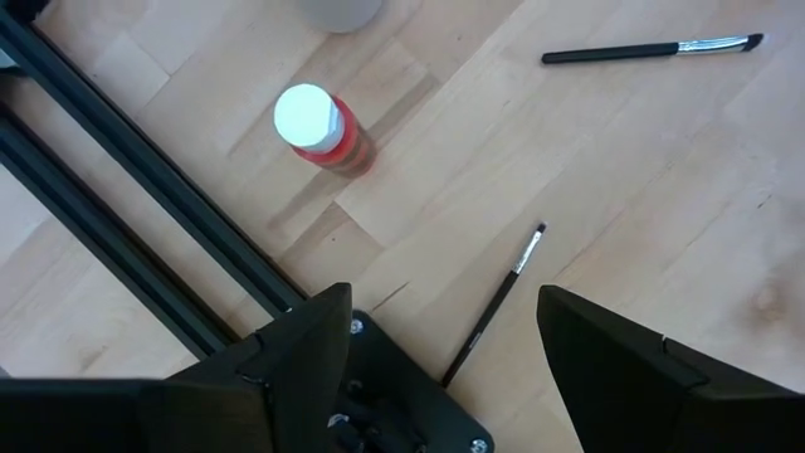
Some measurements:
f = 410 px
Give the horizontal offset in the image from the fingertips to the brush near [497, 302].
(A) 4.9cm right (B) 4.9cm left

A

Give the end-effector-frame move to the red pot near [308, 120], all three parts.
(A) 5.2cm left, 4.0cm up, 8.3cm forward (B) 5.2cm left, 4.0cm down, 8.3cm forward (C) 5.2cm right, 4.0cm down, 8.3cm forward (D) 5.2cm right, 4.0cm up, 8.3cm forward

A

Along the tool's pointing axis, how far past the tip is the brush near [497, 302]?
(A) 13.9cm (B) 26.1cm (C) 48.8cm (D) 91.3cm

A

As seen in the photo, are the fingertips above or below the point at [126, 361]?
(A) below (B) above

B

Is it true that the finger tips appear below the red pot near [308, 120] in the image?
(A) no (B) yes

B

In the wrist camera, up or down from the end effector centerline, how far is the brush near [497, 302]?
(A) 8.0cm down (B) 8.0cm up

A

